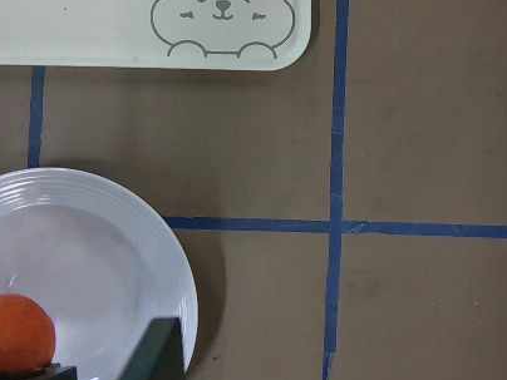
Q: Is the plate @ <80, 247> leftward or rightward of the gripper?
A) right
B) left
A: B)
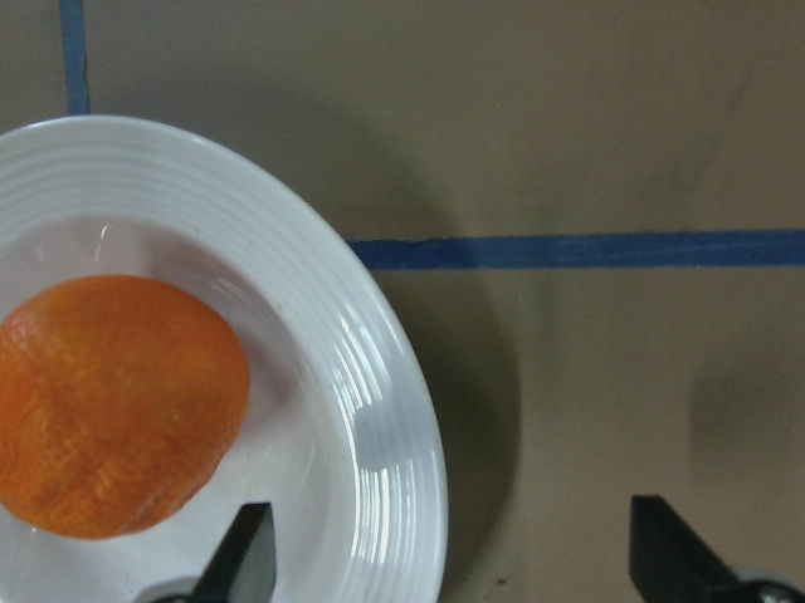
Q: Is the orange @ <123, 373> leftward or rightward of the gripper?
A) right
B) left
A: B)
